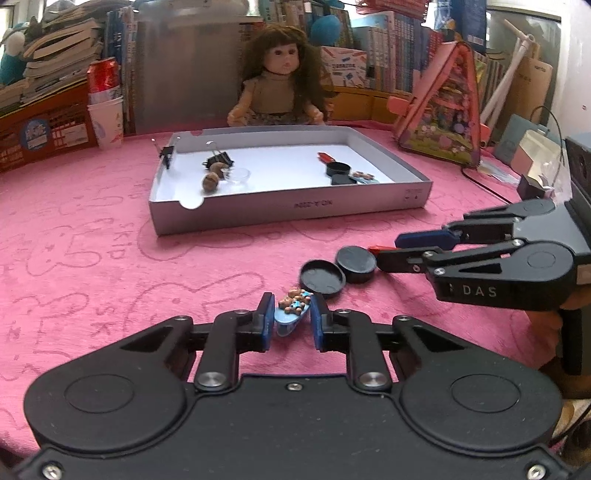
Operator: need distance pixel (154, 251) to pixel (353, 291)
(in mm) Number only.
Robot: 165
Operator: distance camera pixel (154, 251)
(in mm) Number only.
Robot: 212
Operator: Pick the farther one: pixel (327, 288) or pixel (437, 38).
Robot: pixel (437, 38)
Operator: In three-dimensional space, how far apart are pixel (327, 288) and pixel (253, 62)? (in mm) Number only.
Robot: 448
Operator: I need to know which is nearer the camera, pixel (353, 291) or pixel (253, 62).
Robot: pixel (353, 291)
Operator: Find the distance between pixel (100, 262) and the camera. (in mm) Number only.
Robot: 193
Operator: Along the viewing direction, how far away is pixel (228, 264)? (in mm) Number only.
Robot: 208
